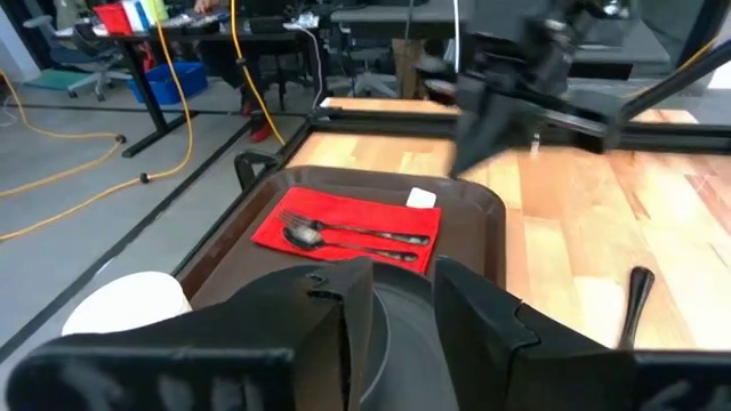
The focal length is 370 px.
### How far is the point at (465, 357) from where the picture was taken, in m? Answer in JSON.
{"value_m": 0.083}

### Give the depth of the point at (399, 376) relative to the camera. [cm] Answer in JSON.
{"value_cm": 32.4}

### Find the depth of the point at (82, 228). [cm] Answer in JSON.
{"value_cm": 193.2}

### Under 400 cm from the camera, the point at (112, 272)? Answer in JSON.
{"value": true}

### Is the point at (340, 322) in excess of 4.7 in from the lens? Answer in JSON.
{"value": false}

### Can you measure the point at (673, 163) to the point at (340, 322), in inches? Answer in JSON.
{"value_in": 27.7}

